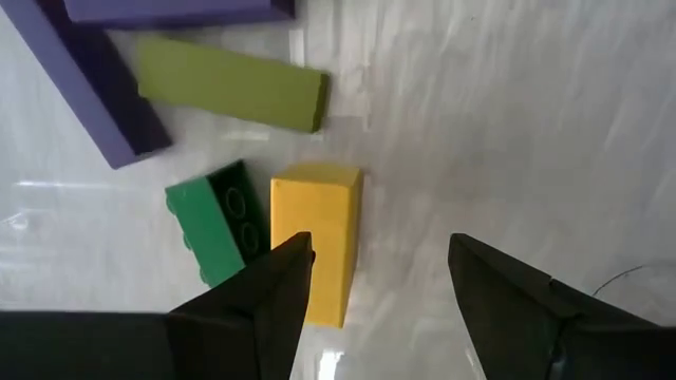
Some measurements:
**Question:** If the camera pans steadily, which direction, right or left, makes the short green block near (217, 232) drop out of view soonest?
**Answer:** right

**Question:** Using clock directions with 12 straight ahead, is the long olive block near (233, 84) nearer 9 o'clock or 3 o'clock for someone behind the camera facing the same way?
**Answer:** 9 o'clock

